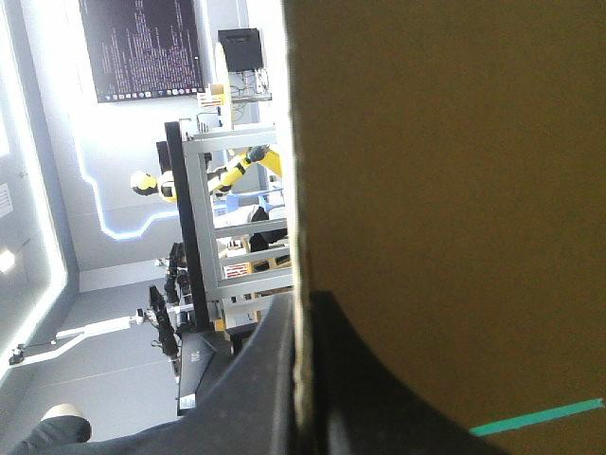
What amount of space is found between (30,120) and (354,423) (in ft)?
17.629

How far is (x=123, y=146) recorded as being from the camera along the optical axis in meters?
5.099

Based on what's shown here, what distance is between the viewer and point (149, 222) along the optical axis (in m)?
5.363

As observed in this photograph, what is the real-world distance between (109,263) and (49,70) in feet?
7.064

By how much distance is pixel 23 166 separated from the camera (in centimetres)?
474.1

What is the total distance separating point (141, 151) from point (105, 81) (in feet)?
2.574

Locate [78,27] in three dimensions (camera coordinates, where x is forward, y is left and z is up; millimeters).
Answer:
(4729, 2208, 1773)

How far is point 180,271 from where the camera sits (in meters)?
2.103

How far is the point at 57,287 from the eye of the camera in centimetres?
507.7

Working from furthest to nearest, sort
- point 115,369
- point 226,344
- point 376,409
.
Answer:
point 115,369, point 226,344, point 376,409

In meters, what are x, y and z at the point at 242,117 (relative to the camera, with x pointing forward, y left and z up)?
(4.626, 0.556, 0.862)

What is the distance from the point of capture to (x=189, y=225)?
5.377ft

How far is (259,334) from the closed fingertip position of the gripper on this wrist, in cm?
2.8

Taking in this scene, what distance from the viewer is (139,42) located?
484.9 cm

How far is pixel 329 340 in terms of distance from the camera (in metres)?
0.090

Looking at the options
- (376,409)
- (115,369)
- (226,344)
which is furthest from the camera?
(115,369)

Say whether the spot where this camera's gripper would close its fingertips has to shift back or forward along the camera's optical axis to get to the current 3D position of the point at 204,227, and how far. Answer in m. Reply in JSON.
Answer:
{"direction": "forward", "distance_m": 1.549}

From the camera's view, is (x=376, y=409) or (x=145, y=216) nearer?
(x=376, y=409)

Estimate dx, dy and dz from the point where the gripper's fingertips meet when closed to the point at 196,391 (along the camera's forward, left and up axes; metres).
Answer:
(1.091, 0.265, -0.449)

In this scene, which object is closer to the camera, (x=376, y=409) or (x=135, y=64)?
(x=376, y=409)

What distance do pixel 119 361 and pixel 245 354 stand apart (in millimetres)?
4862

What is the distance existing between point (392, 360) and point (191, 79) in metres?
5.207

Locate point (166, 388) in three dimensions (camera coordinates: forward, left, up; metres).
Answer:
(3.991, 1.124, -1.556)

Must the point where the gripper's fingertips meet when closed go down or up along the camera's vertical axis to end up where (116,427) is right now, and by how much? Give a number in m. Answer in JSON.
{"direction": "down", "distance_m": 1.675}

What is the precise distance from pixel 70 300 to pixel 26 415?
1530 millimetres

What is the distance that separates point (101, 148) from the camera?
5.060m

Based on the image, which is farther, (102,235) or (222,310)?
(102,235)
